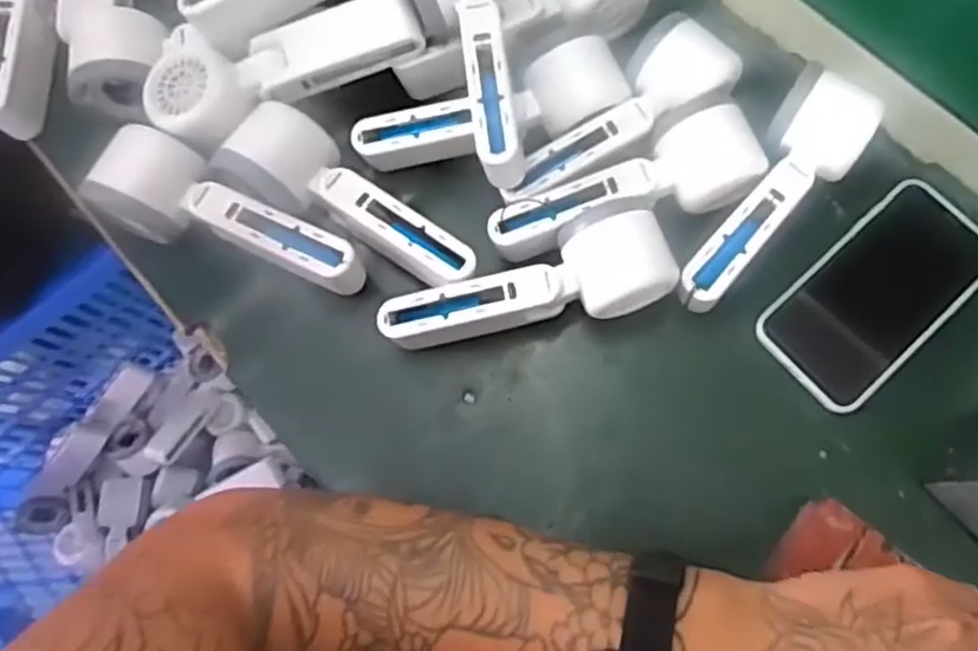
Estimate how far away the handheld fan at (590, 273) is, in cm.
43.7
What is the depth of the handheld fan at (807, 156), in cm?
44.6
